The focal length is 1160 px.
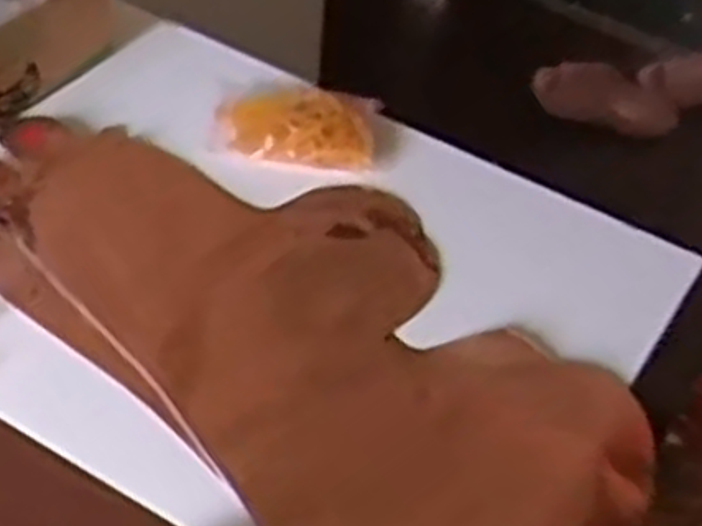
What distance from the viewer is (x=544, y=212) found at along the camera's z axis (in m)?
0.769

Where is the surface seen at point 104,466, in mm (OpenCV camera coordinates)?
(-130, 107, 600)

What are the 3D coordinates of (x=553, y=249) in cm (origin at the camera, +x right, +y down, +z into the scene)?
(13.2, -0.8, 76.7)

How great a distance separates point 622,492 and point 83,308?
319mm

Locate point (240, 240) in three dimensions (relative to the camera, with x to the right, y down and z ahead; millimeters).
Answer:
(-69, -13, 718)

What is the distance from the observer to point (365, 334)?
67.0cm

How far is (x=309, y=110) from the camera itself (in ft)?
2.494

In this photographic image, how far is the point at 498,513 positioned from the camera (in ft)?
1.992

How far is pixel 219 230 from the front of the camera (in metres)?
0.723

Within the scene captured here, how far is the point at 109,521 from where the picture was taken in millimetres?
567

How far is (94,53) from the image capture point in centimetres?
81.3

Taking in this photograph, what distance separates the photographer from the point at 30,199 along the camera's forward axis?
72.0 centimetres

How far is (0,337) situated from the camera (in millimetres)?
638

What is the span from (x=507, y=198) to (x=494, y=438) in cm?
20.6
